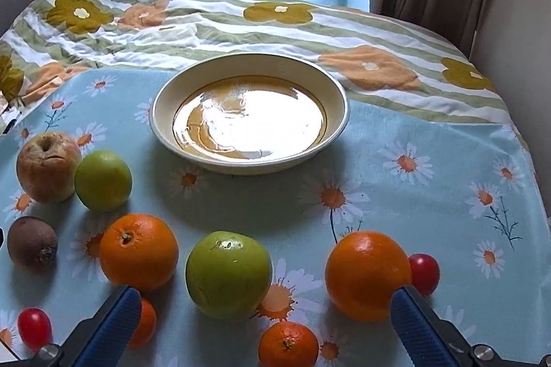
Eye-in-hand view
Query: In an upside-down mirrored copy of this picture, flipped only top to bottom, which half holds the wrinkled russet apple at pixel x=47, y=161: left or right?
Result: Left.
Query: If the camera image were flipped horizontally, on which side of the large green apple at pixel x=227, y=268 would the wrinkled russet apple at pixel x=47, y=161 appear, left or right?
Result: Right.
